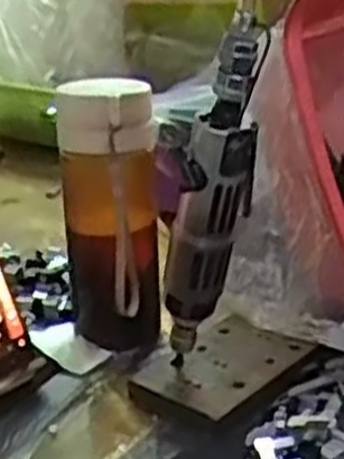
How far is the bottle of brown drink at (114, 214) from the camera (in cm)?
67.5
